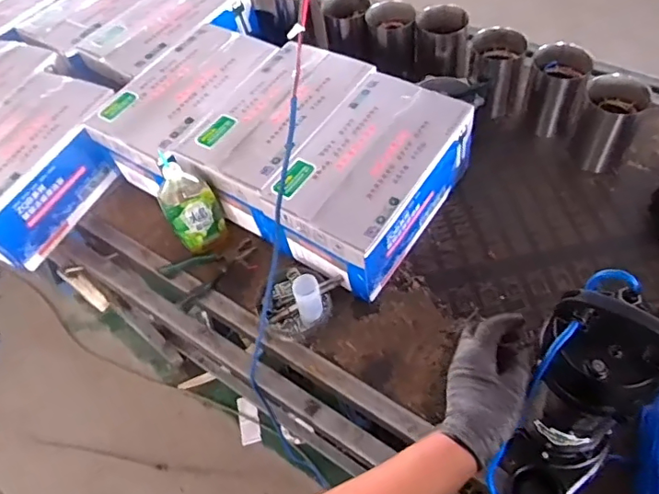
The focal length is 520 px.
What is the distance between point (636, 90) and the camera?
1.037 m

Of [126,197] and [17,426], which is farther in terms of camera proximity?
[17,426]

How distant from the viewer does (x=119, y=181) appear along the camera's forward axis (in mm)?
1248

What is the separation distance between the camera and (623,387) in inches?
21.14

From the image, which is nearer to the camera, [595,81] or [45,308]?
[595,81]

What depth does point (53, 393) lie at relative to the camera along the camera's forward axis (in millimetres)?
1892

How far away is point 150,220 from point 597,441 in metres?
0.986

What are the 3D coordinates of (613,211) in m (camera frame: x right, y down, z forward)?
(0.586, -0.074, 1.055)

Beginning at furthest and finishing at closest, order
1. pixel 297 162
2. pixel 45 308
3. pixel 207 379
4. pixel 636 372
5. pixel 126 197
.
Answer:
1. pixel 45 308
2. pixel 207 379
3. pixel 126 197
4. pixel 297 162
5. pixel 636 372

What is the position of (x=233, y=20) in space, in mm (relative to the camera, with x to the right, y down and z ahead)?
(-250, -595, 1370)

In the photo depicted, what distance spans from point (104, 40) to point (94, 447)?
1257 mm

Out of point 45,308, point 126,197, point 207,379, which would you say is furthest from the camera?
point 45,308

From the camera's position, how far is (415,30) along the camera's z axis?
125.8 centimetres

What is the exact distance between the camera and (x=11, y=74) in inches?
49.97

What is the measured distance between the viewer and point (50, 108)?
116.6 cm

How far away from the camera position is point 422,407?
2.825 feet

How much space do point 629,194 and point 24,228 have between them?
122.9cm

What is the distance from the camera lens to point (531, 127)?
3.930ft

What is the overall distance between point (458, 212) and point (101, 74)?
886 millimetres

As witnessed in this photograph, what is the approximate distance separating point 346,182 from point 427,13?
23.39 inches

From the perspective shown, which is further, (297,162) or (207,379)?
(207,379)

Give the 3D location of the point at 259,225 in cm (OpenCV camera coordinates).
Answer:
(-13.8, -4.3, 104.0)

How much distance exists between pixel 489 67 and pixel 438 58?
0.152 m
